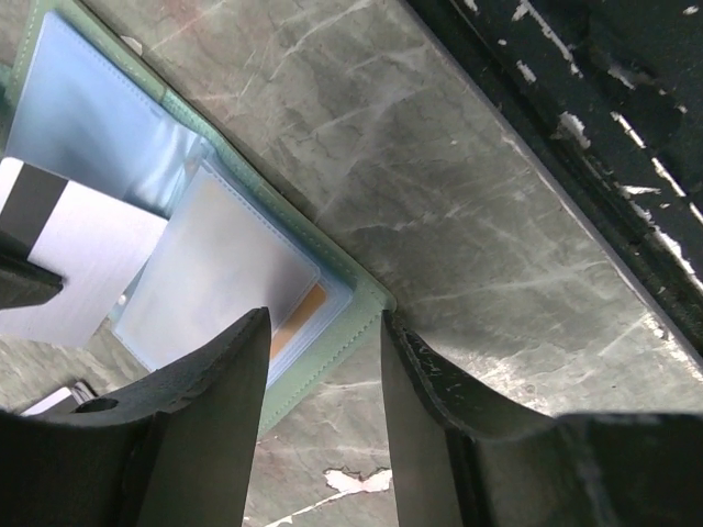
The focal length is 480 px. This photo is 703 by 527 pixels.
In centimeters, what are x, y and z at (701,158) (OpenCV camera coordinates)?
(7.9, -2.4, 10.8)

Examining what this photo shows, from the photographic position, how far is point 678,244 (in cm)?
11.5

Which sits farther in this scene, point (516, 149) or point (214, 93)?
point (214, 93)

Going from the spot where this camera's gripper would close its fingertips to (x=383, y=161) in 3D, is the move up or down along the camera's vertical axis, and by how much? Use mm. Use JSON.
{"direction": "up", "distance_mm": 48}

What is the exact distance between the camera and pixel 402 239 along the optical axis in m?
0.14

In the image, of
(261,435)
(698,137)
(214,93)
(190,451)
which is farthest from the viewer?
(261,435)

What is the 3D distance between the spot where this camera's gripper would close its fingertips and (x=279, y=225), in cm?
3.4

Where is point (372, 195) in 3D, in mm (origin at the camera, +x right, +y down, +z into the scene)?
(6, -20, 142)

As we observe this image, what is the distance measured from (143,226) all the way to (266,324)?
6.6cm

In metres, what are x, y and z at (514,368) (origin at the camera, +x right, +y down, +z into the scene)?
(0.049, 0.032, 0.143)

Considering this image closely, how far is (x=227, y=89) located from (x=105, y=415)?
0.11 metres

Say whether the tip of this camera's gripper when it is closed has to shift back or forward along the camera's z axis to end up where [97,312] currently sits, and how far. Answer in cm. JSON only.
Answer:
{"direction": "forward", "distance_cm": 4.2}

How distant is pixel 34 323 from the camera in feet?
0.61

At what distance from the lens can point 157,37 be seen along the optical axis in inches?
5.94

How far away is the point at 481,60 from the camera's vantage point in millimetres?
119

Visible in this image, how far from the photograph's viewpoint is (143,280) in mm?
180

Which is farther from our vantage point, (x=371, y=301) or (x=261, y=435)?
(x=261, y=435)

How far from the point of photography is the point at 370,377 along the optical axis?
165 mm

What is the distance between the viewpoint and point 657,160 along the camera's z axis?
11.1 cm

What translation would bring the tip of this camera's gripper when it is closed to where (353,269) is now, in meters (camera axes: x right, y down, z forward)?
(0.009, -0.016, 0.003)

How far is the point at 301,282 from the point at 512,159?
74 millimetres

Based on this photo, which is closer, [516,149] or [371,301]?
[516,149]

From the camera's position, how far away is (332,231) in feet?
0.49

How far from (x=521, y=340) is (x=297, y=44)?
10.7 cm

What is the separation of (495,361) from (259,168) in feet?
0.31

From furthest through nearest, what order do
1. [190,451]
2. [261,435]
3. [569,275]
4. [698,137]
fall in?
[261,435] → [569,275] → [698,137] → [190,451]

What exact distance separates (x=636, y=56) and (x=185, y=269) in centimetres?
14.8
